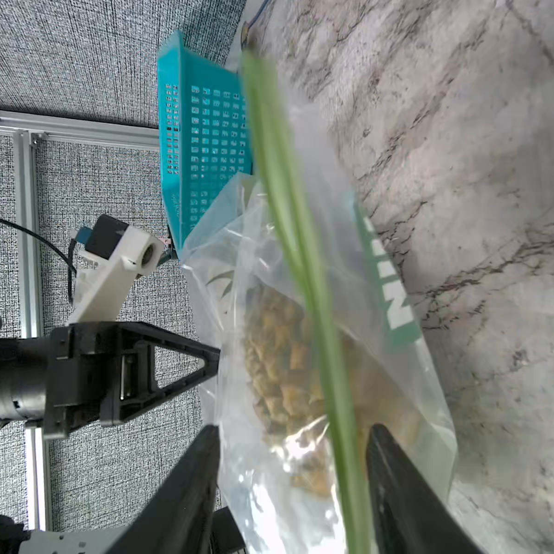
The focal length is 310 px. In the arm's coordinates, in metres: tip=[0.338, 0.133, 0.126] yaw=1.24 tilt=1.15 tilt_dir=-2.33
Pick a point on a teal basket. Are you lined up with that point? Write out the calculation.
Teal basket: at (204, 133)
Going straight down, the gripper lands at: (516, 377)
Error right in the image ~ -0.330 m
Error up in the image ~ 0.187 m
Image right, in the arm's axes = (cos(yaw), sin(yaw)) = (cos(1.24), sin(1.24)) = (0.325, 0.946)
Image up, in the arm's axes = (-sin(yaw), cos(yaw)) = (-0.946, 0.325)
Move = error right * image right + error up * image up = -0.330 * (0.325, 0.946) + 0.187 * (-0.946, 0.325) = (-0.284, -0.251) m
Goal = tip + move = (0.338, 0.133) + (-0.284, -0.251) = (0.054, -0.118) m
Length of the move = sqrt((-0.284)**2 + (-0.251)**2) = 0.379 m
Lined up (within 0.02 m)? 0.379 >= 0.02, so no
